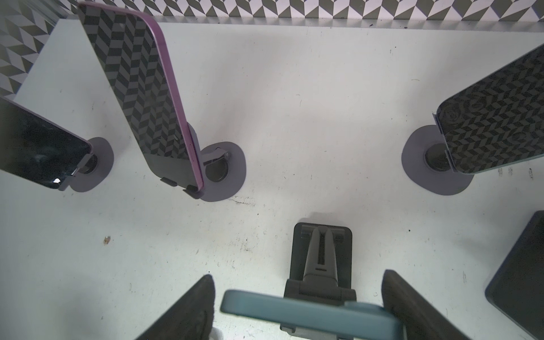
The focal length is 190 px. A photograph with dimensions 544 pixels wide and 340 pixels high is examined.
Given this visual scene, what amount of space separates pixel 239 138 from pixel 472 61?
0.346 metres

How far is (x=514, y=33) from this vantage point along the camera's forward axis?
0.917 ft

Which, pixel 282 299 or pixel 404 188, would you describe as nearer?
pixel 282 299

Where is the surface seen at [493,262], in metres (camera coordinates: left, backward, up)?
(-0.221, -0.205, -0.085)

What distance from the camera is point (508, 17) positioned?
271 mm

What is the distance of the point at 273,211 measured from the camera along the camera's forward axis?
0.820 ft

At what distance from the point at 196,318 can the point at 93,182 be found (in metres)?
0.355

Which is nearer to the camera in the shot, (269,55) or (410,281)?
(410,281)

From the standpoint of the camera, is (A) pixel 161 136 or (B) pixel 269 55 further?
(B) pixel 269 55

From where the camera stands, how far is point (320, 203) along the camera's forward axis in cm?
24.5

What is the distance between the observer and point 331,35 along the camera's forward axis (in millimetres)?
306

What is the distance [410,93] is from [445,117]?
10.3 centimetres

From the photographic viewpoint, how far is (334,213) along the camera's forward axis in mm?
240

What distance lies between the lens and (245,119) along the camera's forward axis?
29.1cm

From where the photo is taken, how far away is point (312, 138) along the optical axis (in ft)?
0.881

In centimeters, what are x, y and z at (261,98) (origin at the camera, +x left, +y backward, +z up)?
(4.6, -29.6, 11.9)

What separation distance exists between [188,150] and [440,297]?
29.5 centimetres

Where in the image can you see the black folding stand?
(321, 253)
